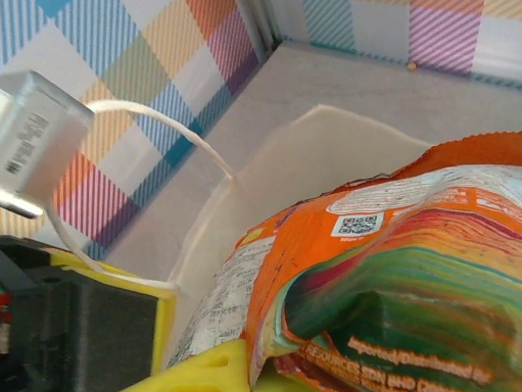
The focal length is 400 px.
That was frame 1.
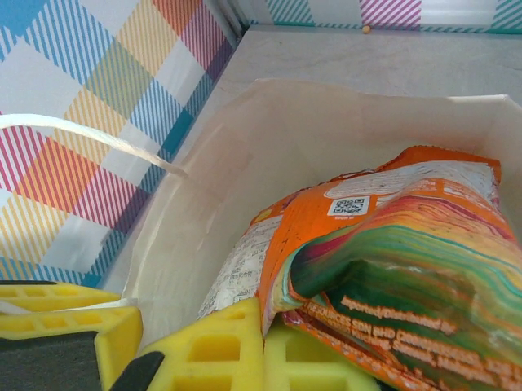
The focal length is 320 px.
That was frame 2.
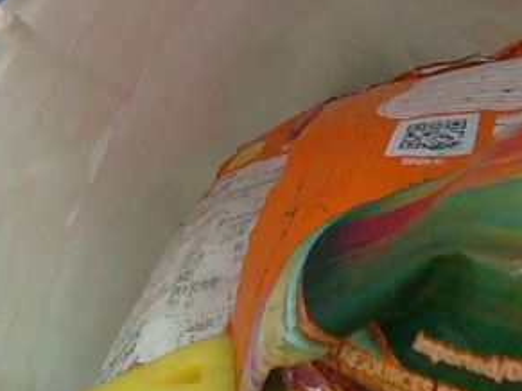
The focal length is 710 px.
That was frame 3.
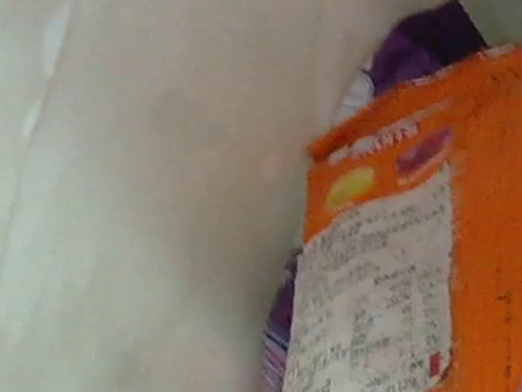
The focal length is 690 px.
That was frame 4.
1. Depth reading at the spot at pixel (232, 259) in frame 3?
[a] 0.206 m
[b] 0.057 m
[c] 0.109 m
c
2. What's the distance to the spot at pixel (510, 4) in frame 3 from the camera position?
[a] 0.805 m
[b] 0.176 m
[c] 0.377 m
b
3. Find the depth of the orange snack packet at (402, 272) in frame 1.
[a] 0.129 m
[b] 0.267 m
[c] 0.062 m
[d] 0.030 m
c
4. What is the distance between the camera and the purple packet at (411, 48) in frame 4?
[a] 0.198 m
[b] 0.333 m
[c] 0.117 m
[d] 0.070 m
a
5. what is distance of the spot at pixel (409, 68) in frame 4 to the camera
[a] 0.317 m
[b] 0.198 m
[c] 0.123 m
b
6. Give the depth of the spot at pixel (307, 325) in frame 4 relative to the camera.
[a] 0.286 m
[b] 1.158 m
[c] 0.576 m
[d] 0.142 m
d
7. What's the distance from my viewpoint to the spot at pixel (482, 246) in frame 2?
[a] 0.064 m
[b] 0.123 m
a
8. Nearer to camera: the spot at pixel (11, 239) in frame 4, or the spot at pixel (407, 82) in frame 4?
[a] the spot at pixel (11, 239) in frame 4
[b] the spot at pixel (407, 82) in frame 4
a
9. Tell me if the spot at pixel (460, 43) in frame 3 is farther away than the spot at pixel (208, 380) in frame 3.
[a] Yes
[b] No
a
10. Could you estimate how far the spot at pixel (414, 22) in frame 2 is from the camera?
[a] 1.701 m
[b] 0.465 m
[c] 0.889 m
b
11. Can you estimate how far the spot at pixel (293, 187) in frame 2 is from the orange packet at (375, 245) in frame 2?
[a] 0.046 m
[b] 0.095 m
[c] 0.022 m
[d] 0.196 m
d
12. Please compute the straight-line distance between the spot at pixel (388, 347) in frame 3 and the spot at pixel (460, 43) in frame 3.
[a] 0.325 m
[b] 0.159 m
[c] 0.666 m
b
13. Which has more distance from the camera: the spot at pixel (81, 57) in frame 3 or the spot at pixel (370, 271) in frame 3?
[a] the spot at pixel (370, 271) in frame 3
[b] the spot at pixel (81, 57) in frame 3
b
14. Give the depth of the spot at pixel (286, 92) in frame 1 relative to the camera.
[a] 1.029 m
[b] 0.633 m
b
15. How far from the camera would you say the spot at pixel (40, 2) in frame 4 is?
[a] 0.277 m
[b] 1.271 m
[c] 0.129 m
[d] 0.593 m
c
